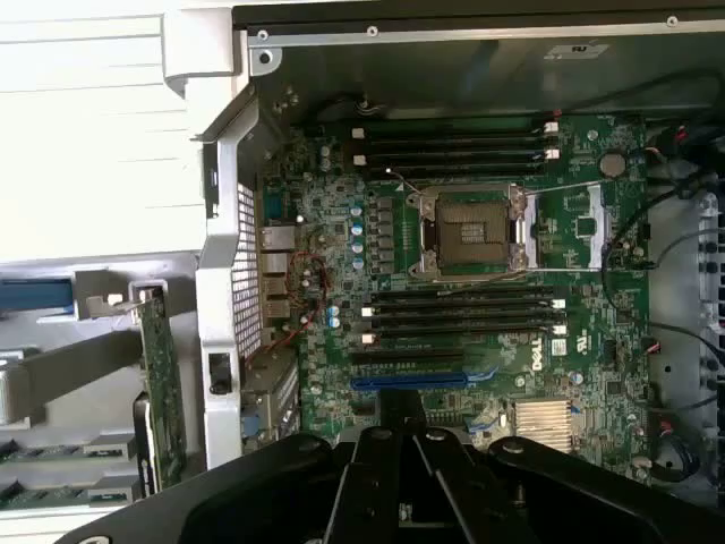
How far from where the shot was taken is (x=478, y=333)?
0.36 metres

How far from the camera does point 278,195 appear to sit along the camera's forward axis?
0.36 metres

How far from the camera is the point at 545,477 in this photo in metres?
0.09

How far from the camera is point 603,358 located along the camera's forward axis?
364 mm

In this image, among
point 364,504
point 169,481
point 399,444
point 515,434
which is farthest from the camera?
point 515,434

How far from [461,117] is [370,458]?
1.037 feet

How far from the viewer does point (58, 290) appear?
1.064 ft

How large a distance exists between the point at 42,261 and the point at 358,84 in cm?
30.3

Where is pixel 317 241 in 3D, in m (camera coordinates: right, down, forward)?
(-0.035, -0.028, 0.359)

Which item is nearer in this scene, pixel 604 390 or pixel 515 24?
pixel 515 24

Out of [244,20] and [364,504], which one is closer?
[364,504]

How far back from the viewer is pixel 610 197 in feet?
1.18

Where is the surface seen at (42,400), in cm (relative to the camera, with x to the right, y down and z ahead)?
(-19.0, 7.3, 26.2)

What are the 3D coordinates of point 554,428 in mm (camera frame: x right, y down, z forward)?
(156, 123, 359)

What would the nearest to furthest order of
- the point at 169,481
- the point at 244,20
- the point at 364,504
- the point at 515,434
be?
the point at 364,504, the point at 244,20, the point at 169,481, the point at 515,434

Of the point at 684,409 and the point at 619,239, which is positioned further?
the point at 684,409

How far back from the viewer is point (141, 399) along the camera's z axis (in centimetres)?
30.6

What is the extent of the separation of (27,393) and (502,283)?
0.33 metres

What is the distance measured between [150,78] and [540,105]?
315mm

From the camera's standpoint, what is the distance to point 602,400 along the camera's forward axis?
1.197 feet

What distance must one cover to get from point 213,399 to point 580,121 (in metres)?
0.34

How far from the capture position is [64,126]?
36.8cm

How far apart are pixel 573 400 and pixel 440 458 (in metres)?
0.32
